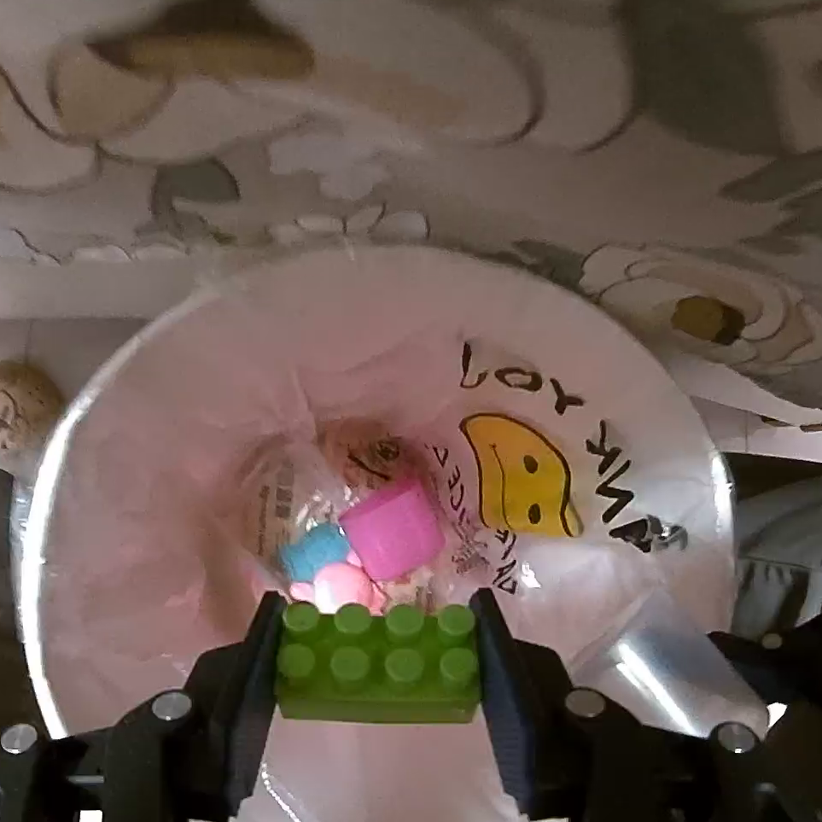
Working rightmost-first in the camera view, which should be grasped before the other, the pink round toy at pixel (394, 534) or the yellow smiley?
The yellow smiley

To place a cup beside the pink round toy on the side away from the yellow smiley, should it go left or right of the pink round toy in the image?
Left

